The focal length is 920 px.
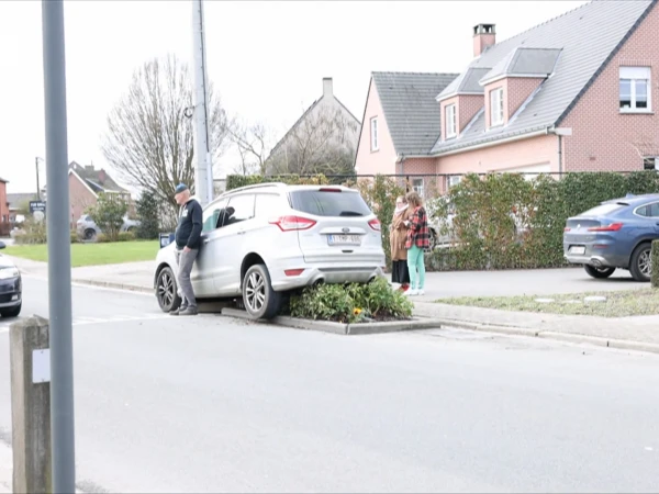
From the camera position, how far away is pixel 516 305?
1362 centimetres

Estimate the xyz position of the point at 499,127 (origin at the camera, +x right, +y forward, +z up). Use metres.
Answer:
(6.45, 34.71, 4.53)

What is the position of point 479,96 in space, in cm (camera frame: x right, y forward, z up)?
(642, 3912, 647)

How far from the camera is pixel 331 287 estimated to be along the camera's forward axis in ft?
40.5

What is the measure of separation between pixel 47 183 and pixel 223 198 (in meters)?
10.4

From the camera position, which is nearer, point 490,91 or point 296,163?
point 490,91

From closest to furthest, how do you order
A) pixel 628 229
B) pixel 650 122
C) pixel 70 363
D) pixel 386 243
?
pixel 70 363
pixel 628 229
pixel 386 243
pixel 650 122

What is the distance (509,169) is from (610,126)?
4.22 meters

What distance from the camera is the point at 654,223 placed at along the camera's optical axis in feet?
58.9

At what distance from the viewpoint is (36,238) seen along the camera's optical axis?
5170 cm

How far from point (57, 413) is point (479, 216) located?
19.4 m

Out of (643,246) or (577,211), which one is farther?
(577,211)

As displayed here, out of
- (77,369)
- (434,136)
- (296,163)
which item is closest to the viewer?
(77,369)

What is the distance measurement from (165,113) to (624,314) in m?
41.0

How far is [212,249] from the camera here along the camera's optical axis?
13738mm

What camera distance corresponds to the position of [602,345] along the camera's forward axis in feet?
33.5

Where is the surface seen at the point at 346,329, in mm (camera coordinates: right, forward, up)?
(215, 11577, -1046)

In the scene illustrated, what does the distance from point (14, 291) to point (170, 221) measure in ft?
130

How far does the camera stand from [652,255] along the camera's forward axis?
15.7 meters

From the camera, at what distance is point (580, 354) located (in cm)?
968

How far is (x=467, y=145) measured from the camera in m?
36.4

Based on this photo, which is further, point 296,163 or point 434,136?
point 296,163

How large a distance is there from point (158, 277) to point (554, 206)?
38.6 ft
